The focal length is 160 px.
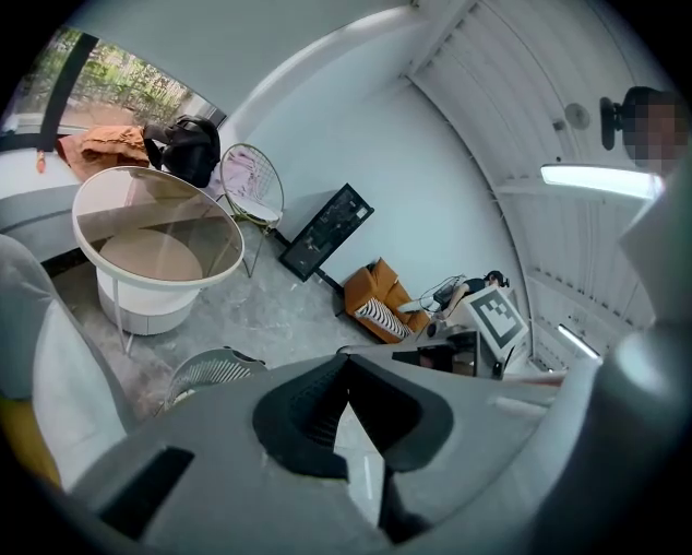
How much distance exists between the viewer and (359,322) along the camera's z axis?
1869 millimetres

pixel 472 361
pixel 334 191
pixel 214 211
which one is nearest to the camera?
pixel 472 361

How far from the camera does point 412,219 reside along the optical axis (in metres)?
1.99

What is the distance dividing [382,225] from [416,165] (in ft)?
2.96

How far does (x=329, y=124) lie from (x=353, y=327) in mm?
2442

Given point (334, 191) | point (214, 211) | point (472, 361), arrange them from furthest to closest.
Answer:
point (334, 191) → point (214, 211) → point (472, 361)

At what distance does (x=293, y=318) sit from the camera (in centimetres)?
124.3

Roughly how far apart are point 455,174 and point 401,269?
1.56 metres

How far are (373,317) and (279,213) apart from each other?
133.5cm

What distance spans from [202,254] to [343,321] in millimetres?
1507

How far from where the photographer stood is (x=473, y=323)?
0.427ft

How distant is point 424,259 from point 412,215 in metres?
0.64

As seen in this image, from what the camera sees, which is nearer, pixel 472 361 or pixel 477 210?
pixel 472 361

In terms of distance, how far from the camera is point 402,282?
7.552 ft

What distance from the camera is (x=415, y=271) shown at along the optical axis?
2.26m

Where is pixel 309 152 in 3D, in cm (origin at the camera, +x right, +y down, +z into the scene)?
(-43.3, -146.5, 162.7)

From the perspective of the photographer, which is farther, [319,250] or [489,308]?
[319,250]

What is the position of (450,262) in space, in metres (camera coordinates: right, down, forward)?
(1.584, -0.218, 2.255)

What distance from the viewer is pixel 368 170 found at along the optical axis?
5.755ft

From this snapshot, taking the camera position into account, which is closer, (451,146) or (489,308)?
(489,308)

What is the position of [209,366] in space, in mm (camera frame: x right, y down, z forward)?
(-443, 292, 409)

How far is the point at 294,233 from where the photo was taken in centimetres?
201.3

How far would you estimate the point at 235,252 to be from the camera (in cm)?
58.5
